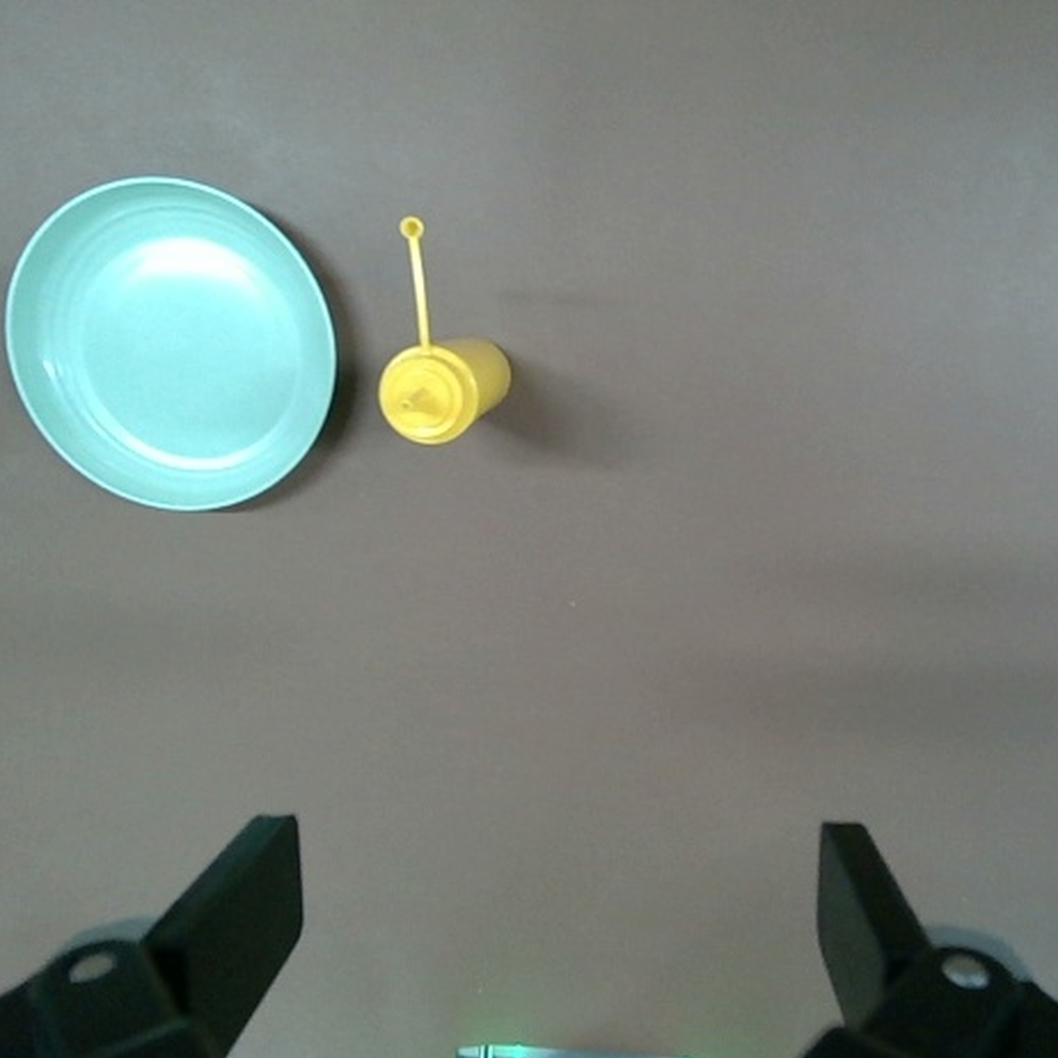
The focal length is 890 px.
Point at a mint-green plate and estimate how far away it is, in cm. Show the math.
Position in the image: (170, 337)
Endpoints: (171, 179), (171, 507)
Apparent size = 507 - 179 = 328 px
Physical size ≈ 19.7 cm
Distance = focal length × physical size / apparent size = 890 × 19.7 / 328 = 53.5 cm
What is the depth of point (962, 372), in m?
0.567
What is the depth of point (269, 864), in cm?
13.7
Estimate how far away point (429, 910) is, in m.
0.650
